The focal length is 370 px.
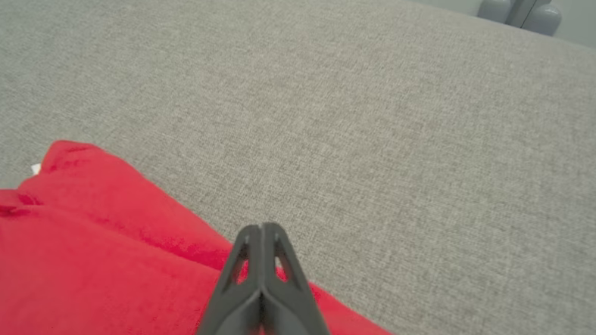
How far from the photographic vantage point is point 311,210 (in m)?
0.159

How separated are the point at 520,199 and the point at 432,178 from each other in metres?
0.037

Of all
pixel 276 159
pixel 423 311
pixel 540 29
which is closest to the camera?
pixel 423 311

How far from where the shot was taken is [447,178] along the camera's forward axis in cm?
17.6

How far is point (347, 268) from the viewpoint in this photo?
0.143 metres

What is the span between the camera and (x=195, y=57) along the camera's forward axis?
0.227m

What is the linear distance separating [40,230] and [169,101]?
97 millimetres

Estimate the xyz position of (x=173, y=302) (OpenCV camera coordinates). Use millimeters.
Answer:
(-40, 44, 116)

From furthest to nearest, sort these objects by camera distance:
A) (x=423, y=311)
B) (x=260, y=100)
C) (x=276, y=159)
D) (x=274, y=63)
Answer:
(x=274, y=63)
(x=260, y=100)
(x=276, y=159)
(x=423, y=311)

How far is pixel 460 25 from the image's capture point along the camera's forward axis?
0.280 metres

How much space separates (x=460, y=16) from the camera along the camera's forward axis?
292 millimetres

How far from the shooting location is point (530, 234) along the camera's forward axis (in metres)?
0.159

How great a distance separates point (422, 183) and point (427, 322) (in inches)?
2.45

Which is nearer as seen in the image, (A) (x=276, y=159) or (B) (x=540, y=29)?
(A) (x=276, y=159)

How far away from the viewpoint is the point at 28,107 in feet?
0.635

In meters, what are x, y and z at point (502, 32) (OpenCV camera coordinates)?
(0.137, -0.090, 0.279)

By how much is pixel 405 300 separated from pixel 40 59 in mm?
248

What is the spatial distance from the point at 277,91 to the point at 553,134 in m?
0.139

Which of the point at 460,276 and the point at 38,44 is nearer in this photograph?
the point at 460,276

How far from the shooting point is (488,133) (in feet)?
0.647

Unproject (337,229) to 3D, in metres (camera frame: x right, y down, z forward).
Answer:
(0.016, 0.025, 0.154)

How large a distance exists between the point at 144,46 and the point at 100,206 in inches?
5.31

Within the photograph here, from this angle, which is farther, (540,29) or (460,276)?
(540,29)
